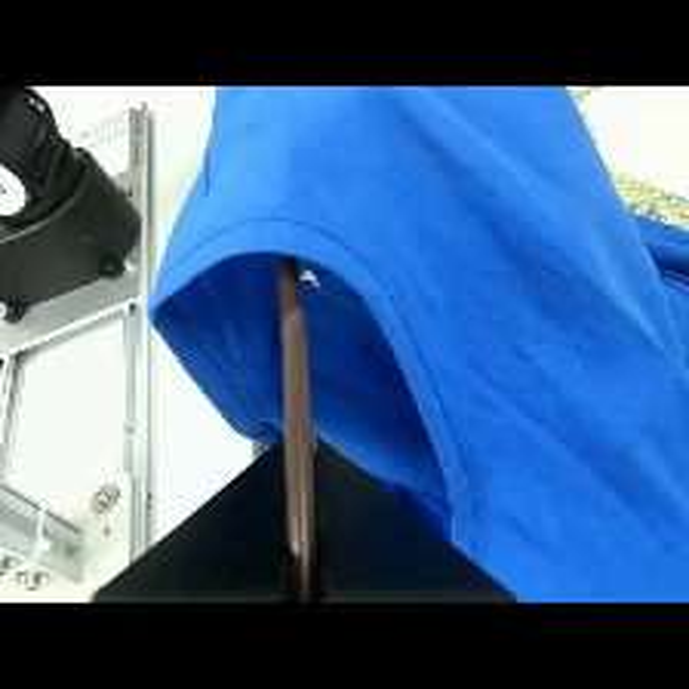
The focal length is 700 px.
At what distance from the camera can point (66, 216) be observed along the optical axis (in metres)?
0.545

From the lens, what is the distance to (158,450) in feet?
1.634

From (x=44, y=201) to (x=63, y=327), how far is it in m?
0.112

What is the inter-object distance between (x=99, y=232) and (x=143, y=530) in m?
0.250

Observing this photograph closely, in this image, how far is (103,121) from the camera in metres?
0.772

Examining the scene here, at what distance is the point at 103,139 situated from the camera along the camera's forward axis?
0.749 m

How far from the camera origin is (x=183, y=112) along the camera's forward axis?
73.4cm

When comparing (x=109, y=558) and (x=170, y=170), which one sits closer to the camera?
(x=109, y=558)

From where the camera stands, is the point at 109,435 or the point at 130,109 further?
the point at 130,109

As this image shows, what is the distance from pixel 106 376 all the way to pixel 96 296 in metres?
0.077

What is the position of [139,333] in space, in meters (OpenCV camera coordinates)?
(-0.128, -0.039, 0.569)

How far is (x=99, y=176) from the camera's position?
0.564 metres

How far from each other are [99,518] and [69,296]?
0.217 metres

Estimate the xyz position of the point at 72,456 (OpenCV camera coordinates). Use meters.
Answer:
(-0.171, 0.056, 0.532)

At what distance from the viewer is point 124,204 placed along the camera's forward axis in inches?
23.33

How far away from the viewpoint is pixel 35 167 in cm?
51.4

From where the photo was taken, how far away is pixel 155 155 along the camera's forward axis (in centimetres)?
69.7

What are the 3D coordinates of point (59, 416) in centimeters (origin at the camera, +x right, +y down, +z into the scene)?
(-19.0, 2.8, 56.3)

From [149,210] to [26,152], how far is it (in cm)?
14.6

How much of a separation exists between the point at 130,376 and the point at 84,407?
0.153ft

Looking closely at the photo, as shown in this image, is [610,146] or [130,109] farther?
[130,109]
